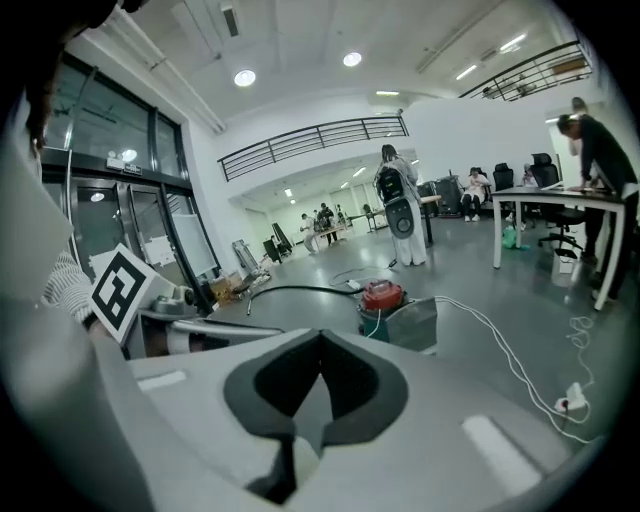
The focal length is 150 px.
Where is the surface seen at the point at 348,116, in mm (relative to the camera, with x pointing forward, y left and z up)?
(3766, -862, 4436)

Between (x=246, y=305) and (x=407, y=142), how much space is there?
6458 mm

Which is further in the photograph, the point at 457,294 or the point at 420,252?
the point at 420,252

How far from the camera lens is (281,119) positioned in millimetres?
3569

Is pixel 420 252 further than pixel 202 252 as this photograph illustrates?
No

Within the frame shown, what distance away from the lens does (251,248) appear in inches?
175.18

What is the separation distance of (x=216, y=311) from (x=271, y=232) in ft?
15.96

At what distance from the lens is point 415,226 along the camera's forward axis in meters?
1.60

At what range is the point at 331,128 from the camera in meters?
3.78

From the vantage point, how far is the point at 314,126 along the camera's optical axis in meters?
3.69

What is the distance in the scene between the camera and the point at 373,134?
395.9 centimetres

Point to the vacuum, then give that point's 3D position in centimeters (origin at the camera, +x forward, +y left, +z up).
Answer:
(383, 298), at (73.0, -31.9, -22.2)

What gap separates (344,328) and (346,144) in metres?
4.84

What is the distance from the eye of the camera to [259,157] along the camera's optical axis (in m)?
3.76

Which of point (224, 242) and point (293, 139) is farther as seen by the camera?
point (293, 139)

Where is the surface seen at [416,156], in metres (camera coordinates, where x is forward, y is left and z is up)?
(4.253, -3.361, 3.504)

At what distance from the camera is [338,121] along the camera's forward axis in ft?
12.28

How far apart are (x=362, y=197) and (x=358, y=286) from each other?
6.07 m
